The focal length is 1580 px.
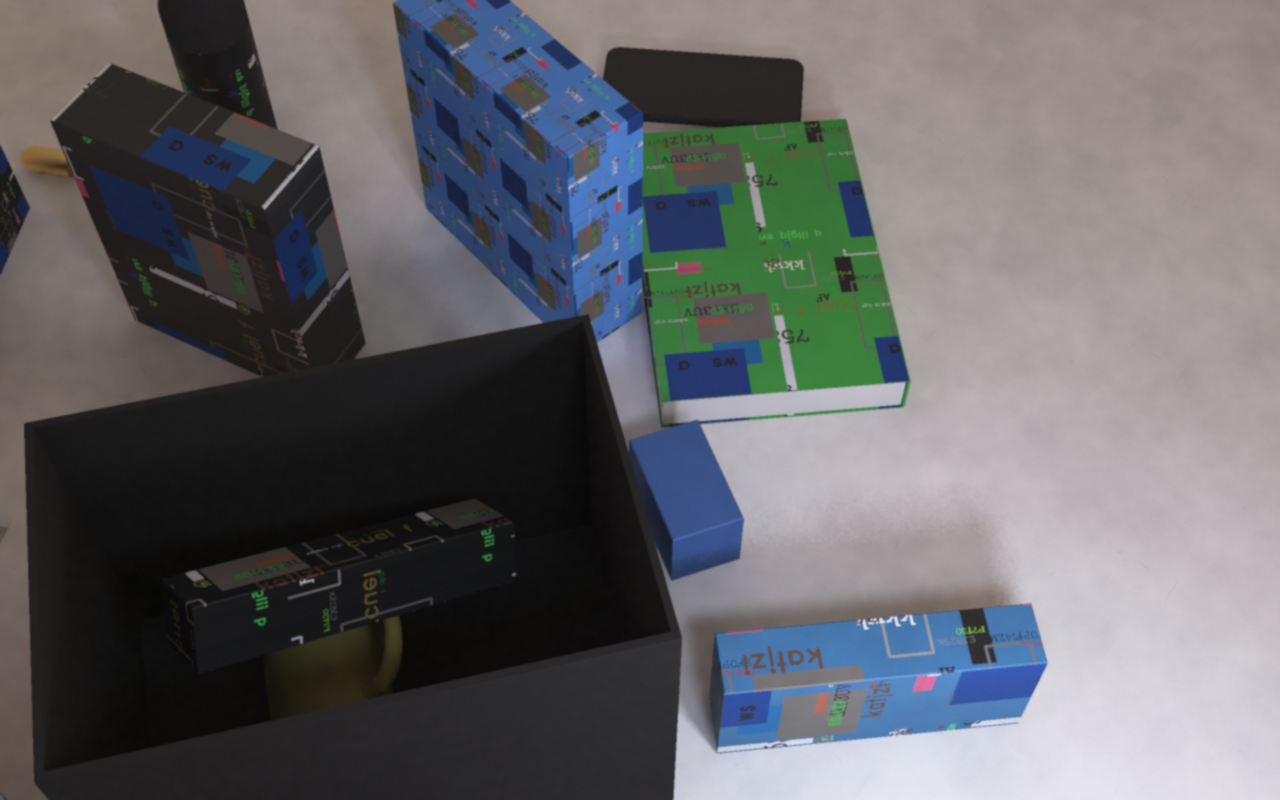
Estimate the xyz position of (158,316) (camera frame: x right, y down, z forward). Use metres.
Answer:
(-0.338, -0.059, 1.107)

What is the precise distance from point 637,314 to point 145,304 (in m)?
0.346

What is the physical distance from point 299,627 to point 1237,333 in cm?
69.4

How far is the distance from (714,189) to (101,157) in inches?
17.00

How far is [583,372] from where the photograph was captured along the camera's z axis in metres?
0.893

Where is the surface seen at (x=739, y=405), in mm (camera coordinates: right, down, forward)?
(68, 4, 1071)

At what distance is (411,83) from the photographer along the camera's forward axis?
107.8 centimetres

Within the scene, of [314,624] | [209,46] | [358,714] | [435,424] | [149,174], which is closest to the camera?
[358,714]

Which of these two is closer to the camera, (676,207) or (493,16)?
(493,16)

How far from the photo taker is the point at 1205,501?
104.7cm

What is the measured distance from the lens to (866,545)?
3.370ft

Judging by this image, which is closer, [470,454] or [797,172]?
[470,454]

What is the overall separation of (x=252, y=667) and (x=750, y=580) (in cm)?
31.7

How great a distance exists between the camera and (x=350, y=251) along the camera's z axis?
3.836 feet

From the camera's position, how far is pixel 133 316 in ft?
3.698

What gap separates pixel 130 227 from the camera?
1.024 meters

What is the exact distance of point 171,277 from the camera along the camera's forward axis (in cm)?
105.1
